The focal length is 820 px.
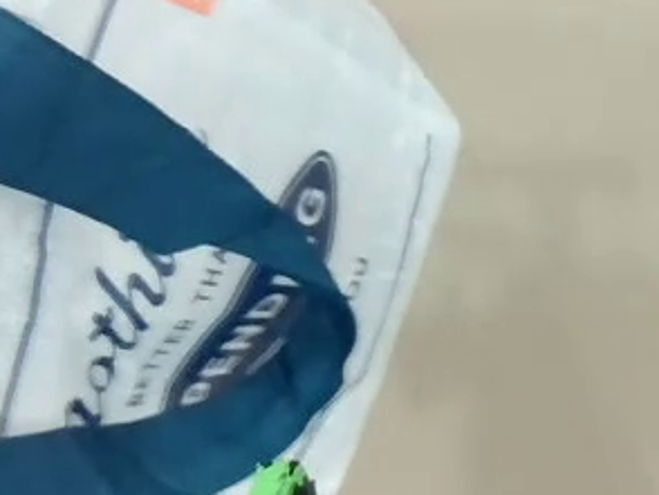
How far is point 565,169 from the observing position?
428 millimetres

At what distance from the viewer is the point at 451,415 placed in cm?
43.2

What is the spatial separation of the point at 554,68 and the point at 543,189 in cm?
7.0

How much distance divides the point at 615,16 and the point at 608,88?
44mm

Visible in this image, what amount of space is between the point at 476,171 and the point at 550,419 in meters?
0.142

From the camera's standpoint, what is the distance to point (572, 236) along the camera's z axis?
422mm

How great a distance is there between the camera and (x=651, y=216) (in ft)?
1.345

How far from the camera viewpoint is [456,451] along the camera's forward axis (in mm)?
429

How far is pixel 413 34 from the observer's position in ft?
1.530

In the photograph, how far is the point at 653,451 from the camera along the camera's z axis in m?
0.395

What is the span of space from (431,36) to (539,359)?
19.4 centimetres

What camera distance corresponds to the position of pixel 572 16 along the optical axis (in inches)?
17.18

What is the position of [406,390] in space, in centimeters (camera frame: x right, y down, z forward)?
(4.1, 7.9, 44.2)

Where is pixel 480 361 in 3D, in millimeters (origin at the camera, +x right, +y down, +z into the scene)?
(81, 61, 431)

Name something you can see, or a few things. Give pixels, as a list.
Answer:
- bag (79, 216)
